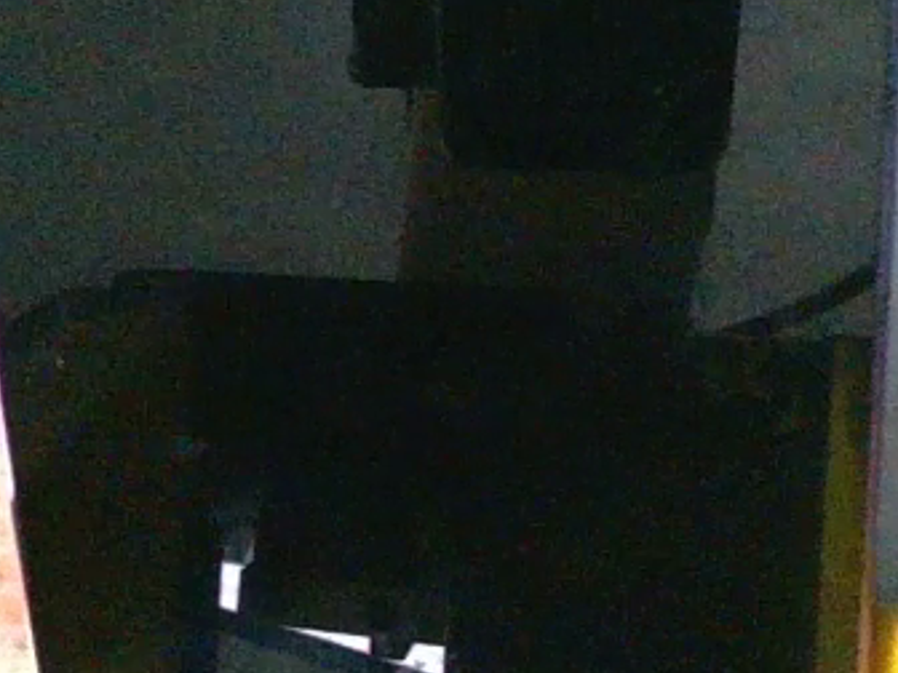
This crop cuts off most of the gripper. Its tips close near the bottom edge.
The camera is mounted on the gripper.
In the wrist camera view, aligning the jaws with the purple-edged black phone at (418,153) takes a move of zero centimetres to the right and four centimetres up.
